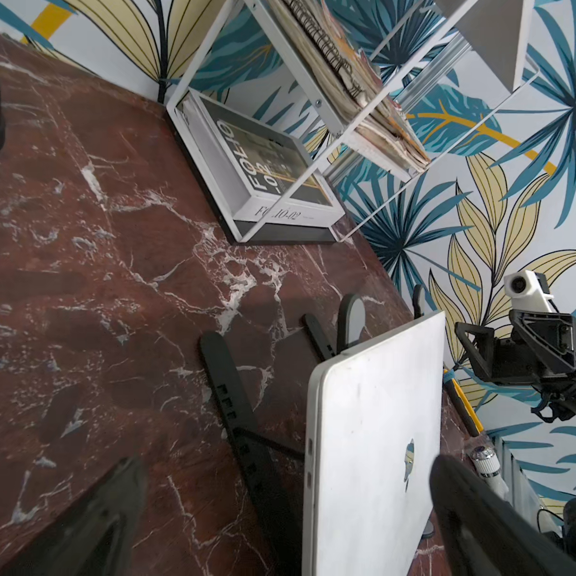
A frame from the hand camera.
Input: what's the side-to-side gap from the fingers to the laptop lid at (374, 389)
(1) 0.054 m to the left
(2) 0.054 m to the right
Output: 2
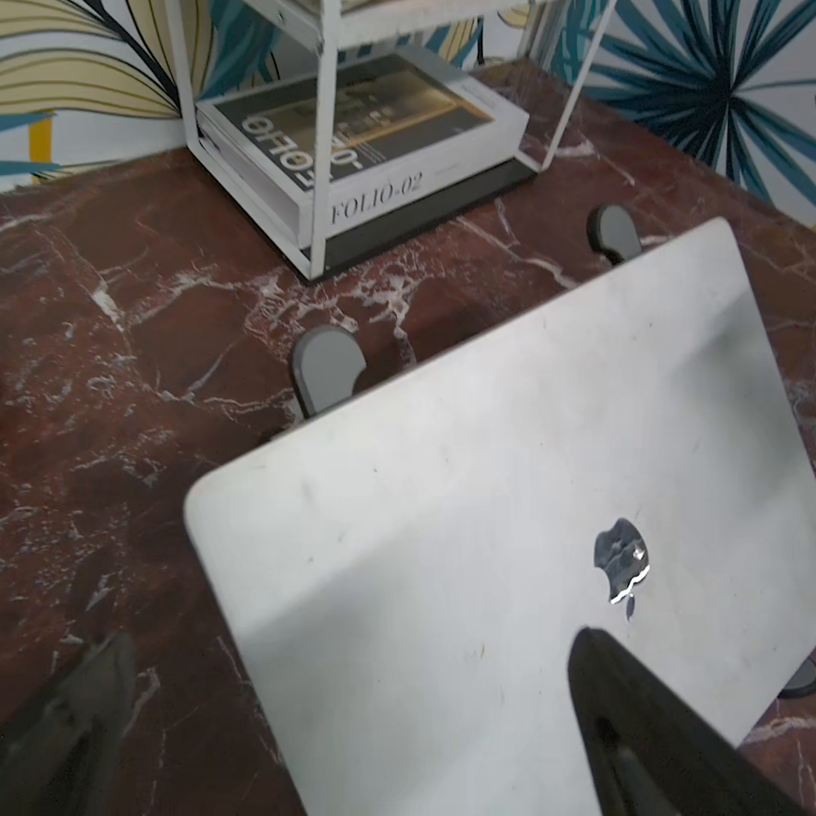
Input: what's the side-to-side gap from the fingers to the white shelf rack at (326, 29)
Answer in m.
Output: 0.010 m to the left
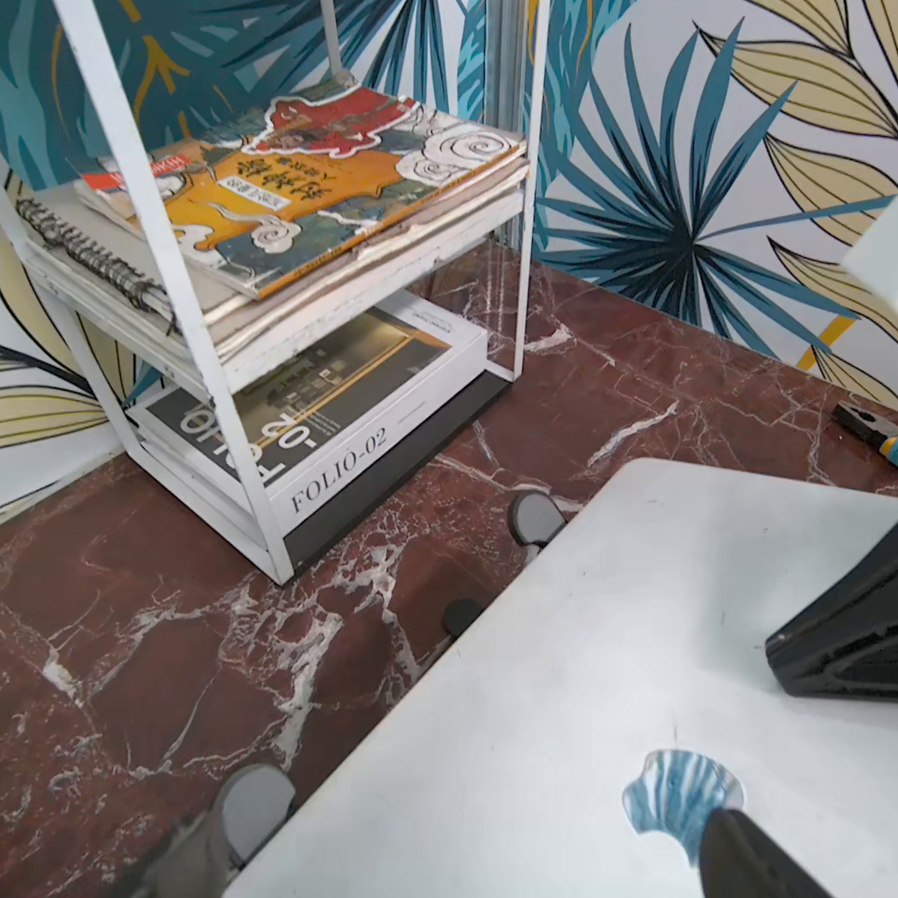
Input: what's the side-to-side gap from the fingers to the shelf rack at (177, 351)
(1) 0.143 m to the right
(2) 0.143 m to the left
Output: 2
